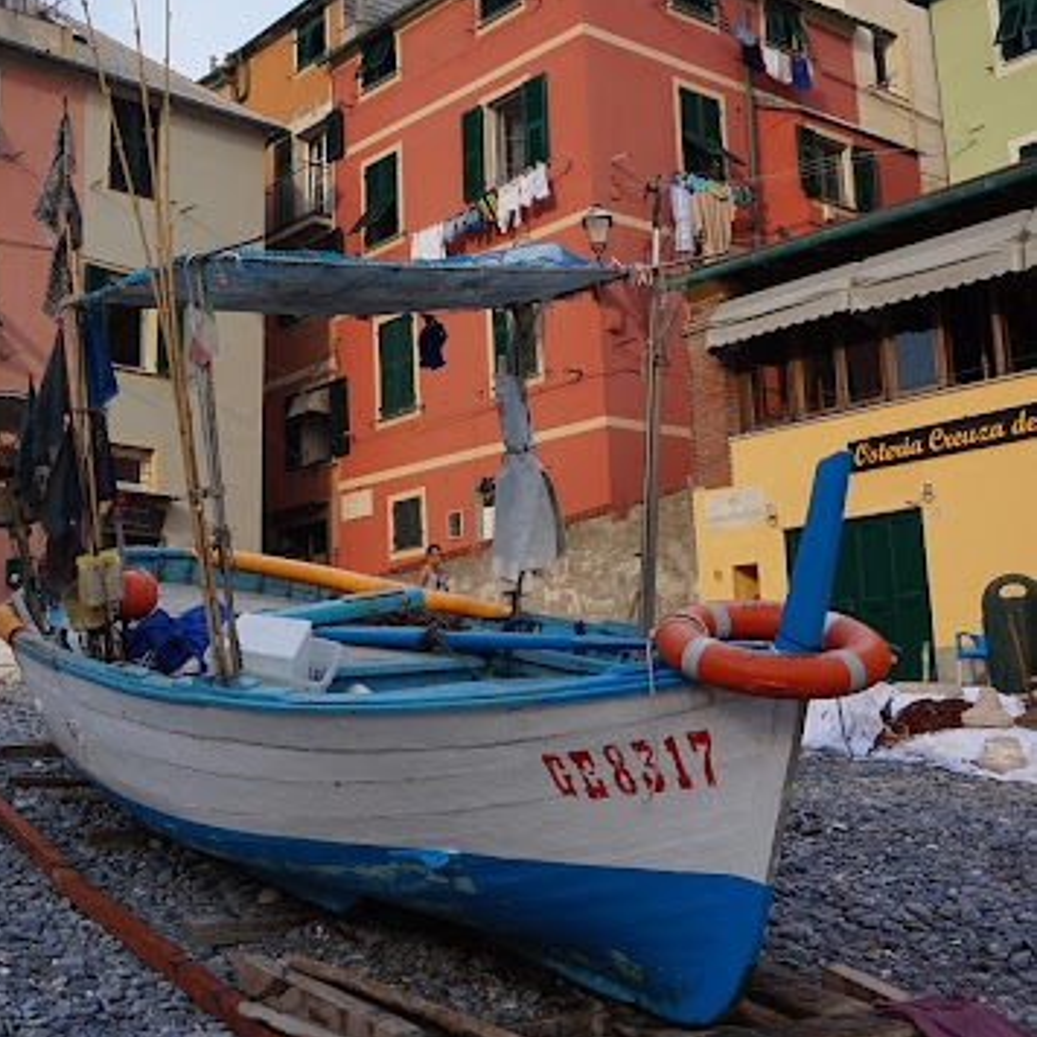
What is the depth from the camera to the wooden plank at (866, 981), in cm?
558.2
